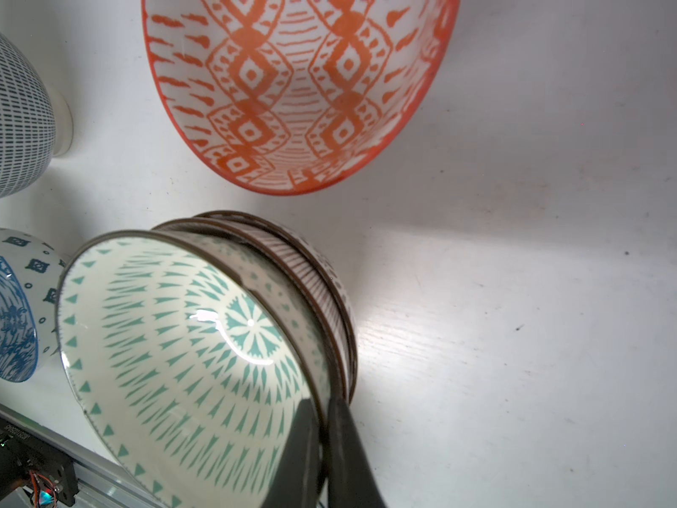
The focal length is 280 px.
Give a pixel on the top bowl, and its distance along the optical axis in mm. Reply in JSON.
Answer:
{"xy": [172, 352], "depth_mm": 135}

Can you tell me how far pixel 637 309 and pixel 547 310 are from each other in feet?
0.107

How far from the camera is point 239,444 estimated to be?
0.419 ft

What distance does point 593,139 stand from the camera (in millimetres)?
127

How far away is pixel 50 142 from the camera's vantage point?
0.174 metres

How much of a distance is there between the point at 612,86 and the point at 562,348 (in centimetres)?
10.8

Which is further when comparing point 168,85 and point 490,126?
point 490,126

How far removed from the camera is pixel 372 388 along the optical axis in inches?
7.19

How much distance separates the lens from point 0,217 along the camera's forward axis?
0.244 m

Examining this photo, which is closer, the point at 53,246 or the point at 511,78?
the point at 511,78

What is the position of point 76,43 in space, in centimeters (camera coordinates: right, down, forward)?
(-17.8, -13.3, 17.8)

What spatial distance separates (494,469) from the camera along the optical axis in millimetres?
174

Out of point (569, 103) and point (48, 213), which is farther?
point (48, 213)

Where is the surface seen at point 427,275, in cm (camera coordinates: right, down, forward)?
(4.7, 1.1, 15.7)

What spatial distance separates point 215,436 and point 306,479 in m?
0.088

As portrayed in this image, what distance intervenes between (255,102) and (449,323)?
14.8 centimetres

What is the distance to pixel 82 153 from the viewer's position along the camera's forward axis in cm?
19.9

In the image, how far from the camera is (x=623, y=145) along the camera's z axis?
0.410 ft
